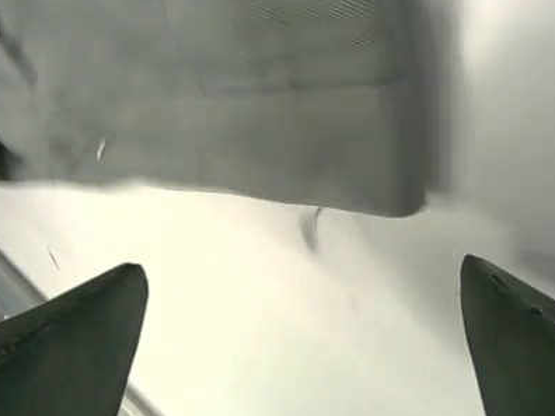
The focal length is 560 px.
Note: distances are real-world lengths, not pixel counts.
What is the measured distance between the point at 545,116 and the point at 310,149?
0.250 ft

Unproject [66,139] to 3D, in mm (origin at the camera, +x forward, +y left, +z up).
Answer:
(307, 113, 37)

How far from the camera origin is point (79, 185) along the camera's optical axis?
34.5cm

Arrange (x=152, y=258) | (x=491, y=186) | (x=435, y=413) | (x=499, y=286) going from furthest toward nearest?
(x=152, y=258) → (x=435, y=413) → (x=491, y=186) → (x=499, y=286)

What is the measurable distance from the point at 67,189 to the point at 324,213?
216 millimetres

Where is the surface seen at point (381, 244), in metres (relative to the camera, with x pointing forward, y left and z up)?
(0.193, -0.037, -0.013)

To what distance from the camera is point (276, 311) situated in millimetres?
256

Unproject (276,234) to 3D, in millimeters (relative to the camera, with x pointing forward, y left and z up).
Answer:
(232, 0, -11)

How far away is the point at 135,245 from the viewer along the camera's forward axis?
12.99 inches

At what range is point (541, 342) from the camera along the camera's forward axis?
0.303 ft

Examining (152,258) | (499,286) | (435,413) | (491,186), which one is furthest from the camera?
(152,258)

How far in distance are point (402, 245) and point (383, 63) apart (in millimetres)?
64

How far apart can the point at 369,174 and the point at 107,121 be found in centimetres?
14.8

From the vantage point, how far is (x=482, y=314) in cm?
12.8

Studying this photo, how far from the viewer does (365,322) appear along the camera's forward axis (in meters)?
0.216

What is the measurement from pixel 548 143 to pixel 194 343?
0.244 metres

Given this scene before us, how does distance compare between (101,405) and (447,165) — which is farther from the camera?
(447,165)

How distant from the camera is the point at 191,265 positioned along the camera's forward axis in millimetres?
293

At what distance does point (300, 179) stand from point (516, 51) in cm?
8.5

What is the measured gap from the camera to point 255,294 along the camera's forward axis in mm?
262

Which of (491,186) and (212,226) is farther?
(212,226)

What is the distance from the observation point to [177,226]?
28.6 cm
